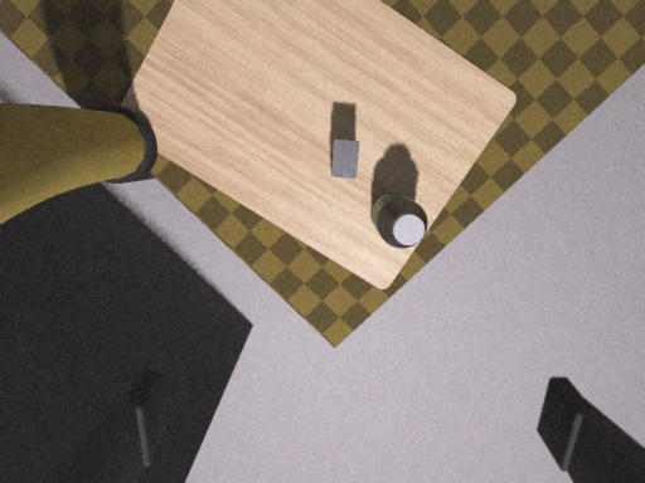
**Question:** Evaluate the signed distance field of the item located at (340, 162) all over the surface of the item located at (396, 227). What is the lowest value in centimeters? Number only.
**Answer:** 4.1

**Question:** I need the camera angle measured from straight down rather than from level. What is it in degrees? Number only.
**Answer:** 11

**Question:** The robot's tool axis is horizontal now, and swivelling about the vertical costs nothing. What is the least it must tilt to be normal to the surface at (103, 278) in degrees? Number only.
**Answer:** 0

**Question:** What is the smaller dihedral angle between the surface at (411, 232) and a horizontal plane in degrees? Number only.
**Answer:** 0

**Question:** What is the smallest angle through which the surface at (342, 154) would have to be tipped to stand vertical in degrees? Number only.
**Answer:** 90

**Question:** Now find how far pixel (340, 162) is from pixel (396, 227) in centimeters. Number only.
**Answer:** 9.3

